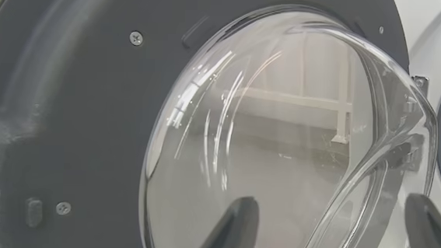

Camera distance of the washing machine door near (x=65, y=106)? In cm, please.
21.9

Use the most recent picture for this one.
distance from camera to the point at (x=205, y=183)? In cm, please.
25.2

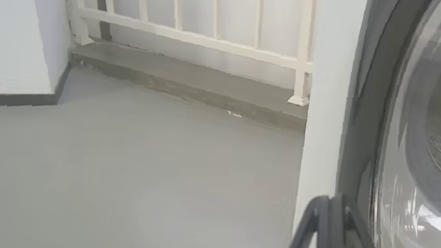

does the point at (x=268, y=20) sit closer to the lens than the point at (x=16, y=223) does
no

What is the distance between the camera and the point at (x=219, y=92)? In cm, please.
151.4

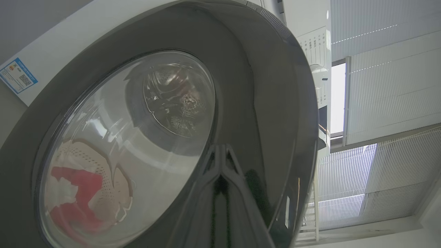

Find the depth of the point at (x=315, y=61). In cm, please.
35.7

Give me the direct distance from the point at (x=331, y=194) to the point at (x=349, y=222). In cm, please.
63.8

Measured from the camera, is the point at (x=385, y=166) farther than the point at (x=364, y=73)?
yes

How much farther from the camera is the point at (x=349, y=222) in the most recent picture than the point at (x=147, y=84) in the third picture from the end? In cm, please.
184.9

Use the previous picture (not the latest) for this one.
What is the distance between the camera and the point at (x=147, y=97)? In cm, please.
171.1

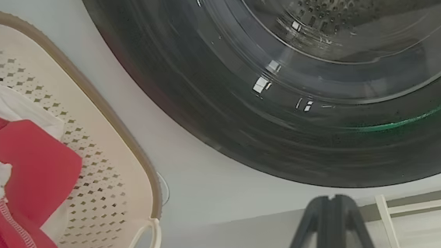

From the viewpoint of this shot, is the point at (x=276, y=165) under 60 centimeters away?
yes

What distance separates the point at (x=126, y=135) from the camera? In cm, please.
51.9

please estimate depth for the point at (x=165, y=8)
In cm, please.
39.1

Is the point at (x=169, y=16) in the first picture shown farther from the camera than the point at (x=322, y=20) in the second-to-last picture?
no

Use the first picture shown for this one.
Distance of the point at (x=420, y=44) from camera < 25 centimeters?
no

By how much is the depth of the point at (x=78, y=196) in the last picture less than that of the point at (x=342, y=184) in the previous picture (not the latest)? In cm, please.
124.1

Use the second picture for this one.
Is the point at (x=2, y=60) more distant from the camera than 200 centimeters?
no

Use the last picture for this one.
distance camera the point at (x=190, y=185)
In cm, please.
56.3

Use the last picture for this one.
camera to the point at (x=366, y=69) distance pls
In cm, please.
41.2

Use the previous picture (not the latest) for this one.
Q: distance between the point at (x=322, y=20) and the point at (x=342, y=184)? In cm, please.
207.8

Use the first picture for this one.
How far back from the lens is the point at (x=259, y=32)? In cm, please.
26.4

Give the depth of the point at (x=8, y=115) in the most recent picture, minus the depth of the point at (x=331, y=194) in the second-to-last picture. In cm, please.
-143.4

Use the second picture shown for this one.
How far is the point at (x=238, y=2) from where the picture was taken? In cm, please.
143.7

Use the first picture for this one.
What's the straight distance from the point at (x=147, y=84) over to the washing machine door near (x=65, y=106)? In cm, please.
4.4

